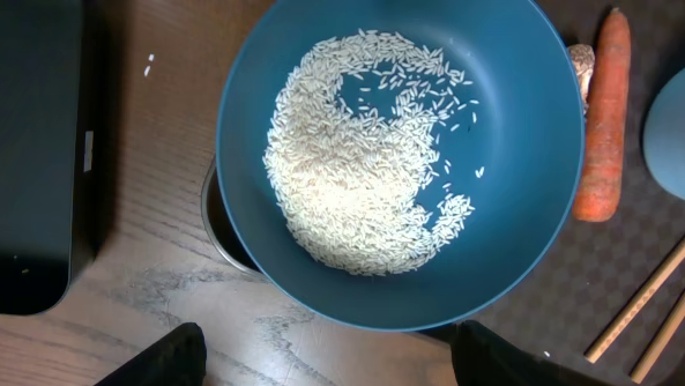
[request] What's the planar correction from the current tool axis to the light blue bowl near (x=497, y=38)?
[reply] right 9.7 cm and up 6.5 cm
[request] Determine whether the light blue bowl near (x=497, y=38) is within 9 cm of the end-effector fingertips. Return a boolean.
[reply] false
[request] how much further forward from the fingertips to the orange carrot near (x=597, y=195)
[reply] around 15.3 cm
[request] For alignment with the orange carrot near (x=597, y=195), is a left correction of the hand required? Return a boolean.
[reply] false
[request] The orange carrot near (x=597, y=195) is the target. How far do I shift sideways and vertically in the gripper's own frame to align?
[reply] right 17.6 cm and down 2.8 cm
